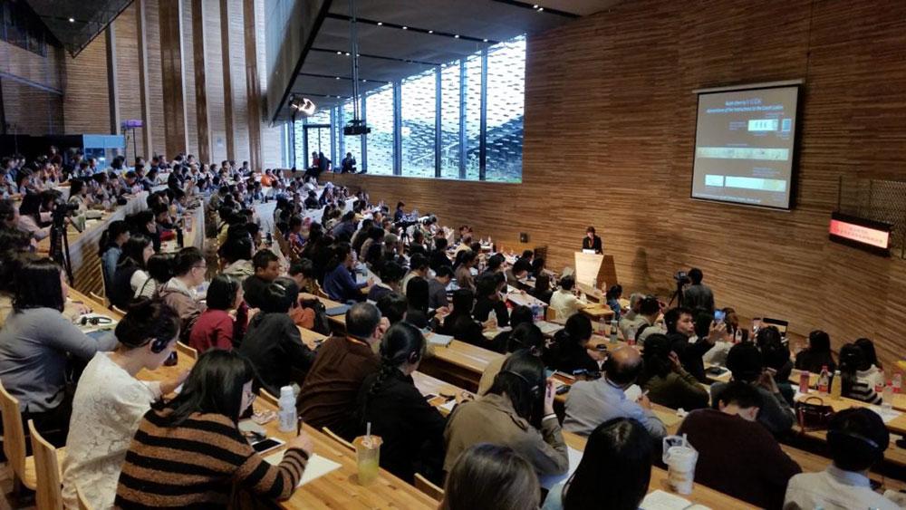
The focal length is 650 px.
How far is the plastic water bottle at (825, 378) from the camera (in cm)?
496.1
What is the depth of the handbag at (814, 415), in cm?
434.4
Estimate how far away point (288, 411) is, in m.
3.145
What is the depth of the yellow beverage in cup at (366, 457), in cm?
267.4
